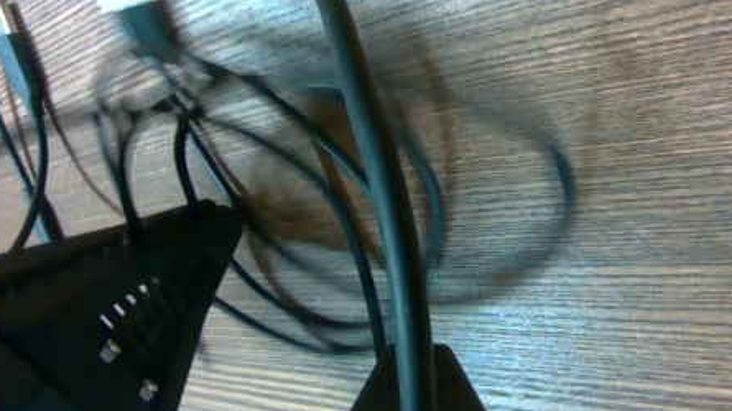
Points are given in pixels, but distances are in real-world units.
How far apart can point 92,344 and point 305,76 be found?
0.097 meters

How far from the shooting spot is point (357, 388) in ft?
0.692

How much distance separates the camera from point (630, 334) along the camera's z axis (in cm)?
13.9

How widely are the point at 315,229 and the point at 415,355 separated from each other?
12.4cm

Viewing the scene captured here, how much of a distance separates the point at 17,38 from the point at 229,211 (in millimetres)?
132

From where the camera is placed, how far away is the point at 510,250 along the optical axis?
0.150 meters

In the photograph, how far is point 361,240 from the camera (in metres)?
0.179

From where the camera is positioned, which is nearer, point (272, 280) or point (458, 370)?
point (458, 370)

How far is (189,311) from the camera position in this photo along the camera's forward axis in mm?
187

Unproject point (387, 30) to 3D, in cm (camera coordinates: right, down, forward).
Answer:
(0.6, -4.9, 14.5)

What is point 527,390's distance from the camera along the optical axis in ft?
0.544

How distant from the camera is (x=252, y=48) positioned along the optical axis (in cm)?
17.5

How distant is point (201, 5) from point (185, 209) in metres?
0.071

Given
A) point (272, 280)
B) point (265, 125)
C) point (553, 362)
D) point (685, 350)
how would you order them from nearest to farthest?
1. point (685, 350)
2. point (553, 362)
3. point (265, 125)
4. point (272, 280)

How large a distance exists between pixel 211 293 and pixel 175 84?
0.255 feet

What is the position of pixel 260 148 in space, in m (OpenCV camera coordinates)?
(-0.036, -0.020, 0.190)

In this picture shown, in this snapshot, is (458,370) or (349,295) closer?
(458,370)

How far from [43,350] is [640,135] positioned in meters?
0.157

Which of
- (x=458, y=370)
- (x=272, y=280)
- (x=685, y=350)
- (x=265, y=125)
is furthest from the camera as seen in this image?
(x=272, y=280)

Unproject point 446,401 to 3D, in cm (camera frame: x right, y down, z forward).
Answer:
(1.1, 2.6, 7.1)

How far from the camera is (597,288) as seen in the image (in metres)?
0.139

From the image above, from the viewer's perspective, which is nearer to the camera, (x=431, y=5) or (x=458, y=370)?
(x=458, y=370)

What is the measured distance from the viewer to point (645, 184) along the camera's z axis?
0.401 feet
